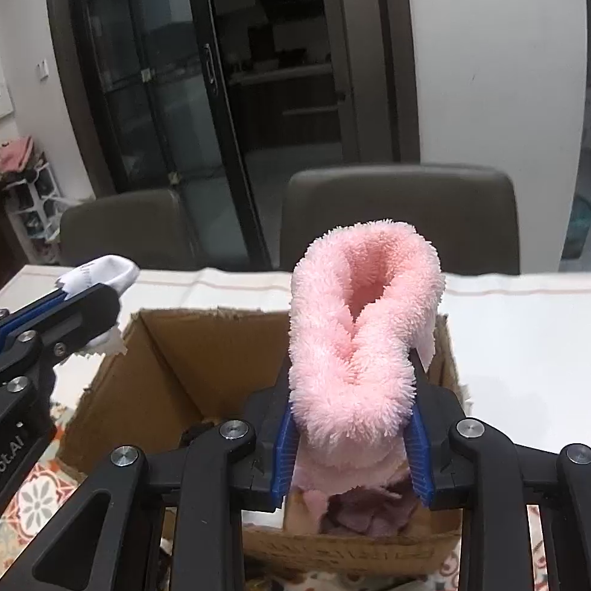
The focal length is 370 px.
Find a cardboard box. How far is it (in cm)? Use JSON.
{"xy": [188, 366], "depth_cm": 28.9}
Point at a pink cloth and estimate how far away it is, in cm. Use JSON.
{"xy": [369, 284], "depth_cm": 12.7}
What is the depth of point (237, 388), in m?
0.30
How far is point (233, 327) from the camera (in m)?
0.26
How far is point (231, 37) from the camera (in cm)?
297.3
